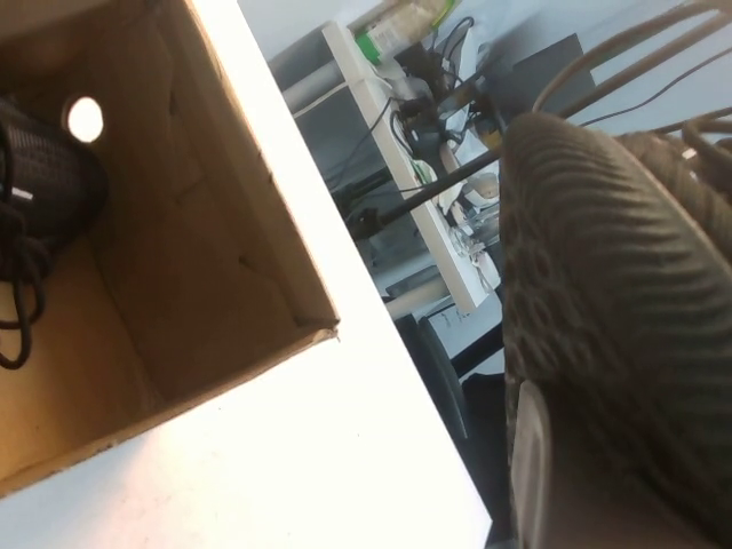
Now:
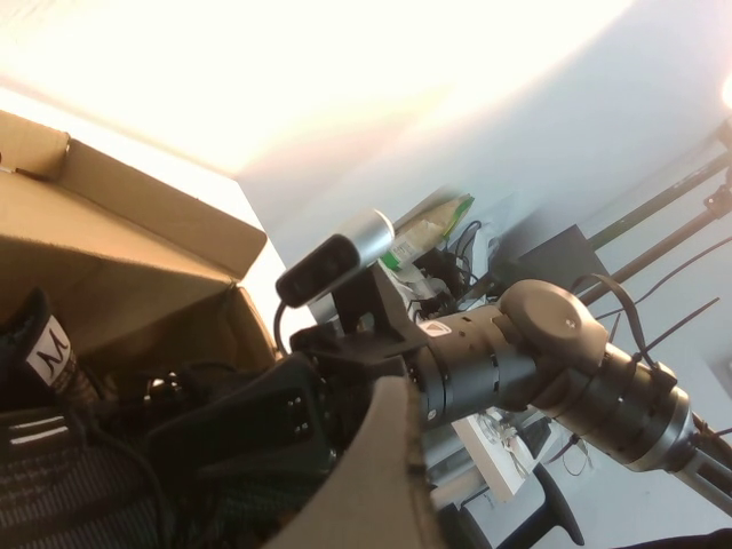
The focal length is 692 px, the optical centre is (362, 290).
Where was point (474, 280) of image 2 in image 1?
[458, 83]
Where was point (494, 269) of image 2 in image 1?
[481, 79]
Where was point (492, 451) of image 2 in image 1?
[459, 262]
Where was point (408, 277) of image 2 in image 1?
[389, 73]
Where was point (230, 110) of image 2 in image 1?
out of view
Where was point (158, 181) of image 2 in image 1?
out of view
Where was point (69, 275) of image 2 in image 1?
out of view
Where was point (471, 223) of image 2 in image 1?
[463, 19]
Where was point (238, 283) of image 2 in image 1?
out of view
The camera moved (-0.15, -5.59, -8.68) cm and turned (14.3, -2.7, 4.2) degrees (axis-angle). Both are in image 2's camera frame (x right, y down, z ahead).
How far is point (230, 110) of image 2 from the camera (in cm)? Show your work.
Match in image 1: out of view, so can't triangulate
Depth by eye ~ 84.8 cm
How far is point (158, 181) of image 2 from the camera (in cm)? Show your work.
Match in image 1: out of view, so can't triangulate
Depth by eye ~ 53.3 cm
